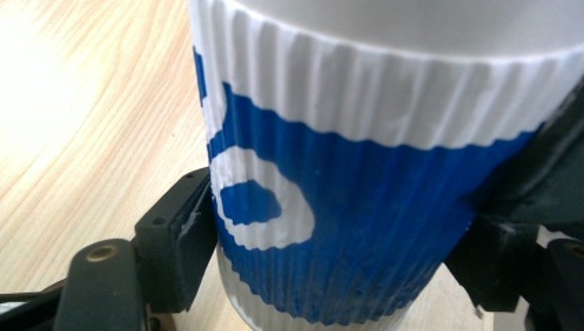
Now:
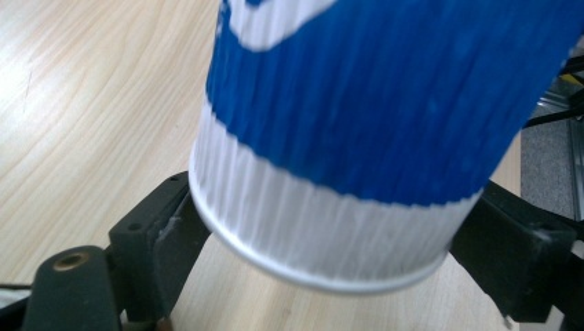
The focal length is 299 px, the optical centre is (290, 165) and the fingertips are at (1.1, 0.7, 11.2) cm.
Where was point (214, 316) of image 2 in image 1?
[213, 315]
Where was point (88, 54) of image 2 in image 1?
[85, 63]
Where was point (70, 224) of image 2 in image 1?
[76, 232]
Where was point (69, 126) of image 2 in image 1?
[69, 137]
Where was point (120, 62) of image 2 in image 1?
[116, 72]
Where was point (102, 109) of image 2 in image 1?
[101, 120]
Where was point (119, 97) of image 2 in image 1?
[116, 107]
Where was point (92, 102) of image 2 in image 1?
[91, 113]
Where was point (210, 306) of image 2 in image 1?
[209, 306]
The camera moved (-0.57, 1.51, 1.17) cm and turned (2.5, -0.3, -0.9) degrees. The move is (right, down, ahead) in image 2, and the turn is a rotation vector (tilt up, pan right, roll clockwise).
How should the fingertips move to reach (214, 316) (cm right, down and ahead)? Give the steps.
In image 1: (213, 315)
Lens distortion: small
Corrected for the turn = (213, 315) rotated by (-2.5, 0.3, 0.9) degrees = (210, 330)
Shift in y = 330 − 316 = 14 px
Pixels from centre = 330 − 165 = 165 px
Depth = (focal length × move down − pixels from centre × move ahead) ÷ shift = (299 × 1.51 − 165 × 1.17) ÷ 14 = (451.49 − 193.05) ÷ 14 = 258.44 ÷ 14 = 18.5 cm
Right of the camera ≈ -4.8 cm
Down from the camera ≈ 9.5 cm
Offset = (right, down, depth) − fingertips = (-4.8, 9.5, 18.5) − (1.1, 0.7, 11.2) = (-5.9, 8.8, 7.3) cm
Between the fingers? no
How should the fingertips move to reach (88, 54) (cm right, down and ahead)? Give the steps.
In image 1: (85, 63)
Lens distortion: small
Corrected for the turn = (85, 63) rotated by (-2.5, 0.3, 0.9) degrees = (92, 75)
Shift in y = 75 − 54 = 21 px
Pixels from centre = 75 − 165 = -90 px
Depth = (focal length × move down − pixels from centre × move ahead) ÷ shift = (299 × 1.51 − (-90) × 1.17) ÷ 21 = (451.49 − (-105.3)) ÷ 21 = 556.79 ÷ 21 = 26.5 cm
Right of the camera ≈ -18.1 cm
Down from the camera ≈ -9.9 cm
Offset = (right, down, depth) − fingertips = (-18.1, -9.9, 26.5) − (1.1, 0.7, 11.2) = (-19.2, -10.6, 15.3) cm
Between the fingers? no
